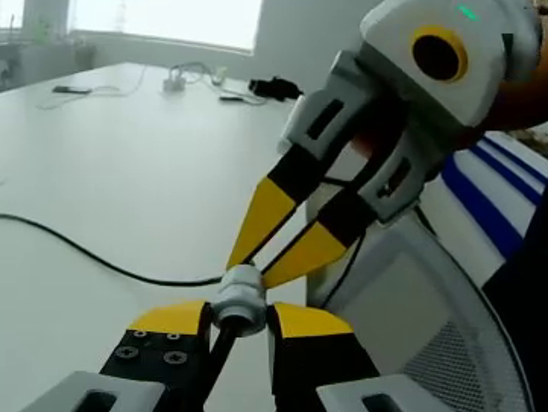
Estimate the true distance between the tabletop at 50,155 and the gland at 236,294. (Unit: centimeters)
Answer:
69.9 centimeters
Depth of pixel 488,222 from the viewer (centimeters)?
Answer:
151.9 centimeters
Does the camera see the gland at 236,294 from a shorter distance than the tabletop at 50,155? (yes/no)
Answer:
yes
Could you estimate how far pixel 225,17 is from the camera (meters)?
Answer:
2.156 meters
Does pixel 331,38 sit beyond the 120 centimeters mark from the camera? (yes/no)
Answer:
yes
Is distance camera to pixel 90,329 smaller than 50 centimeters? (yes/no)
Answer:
yes
